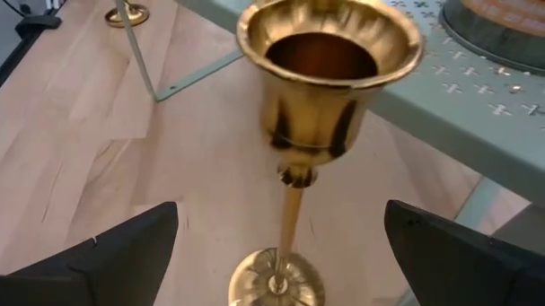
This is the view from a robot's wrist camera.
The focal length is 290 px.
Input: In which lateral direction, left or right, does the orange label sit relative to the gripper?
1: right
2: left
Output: 1
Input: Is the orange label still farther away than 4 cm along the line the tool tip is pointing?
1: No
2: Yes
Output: 1
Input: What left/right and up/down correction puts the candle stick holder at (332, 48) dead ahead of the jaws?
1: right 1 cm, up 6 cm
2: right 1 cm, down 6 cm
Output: 1
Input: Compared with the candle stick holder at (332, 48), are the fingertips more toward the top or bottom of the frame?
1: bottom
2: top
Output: 1
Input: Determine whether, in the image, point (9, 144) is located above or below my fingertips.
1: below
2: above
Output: 2
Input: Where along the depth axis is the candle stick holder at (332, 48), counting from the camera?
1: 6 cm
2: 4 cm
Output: 1
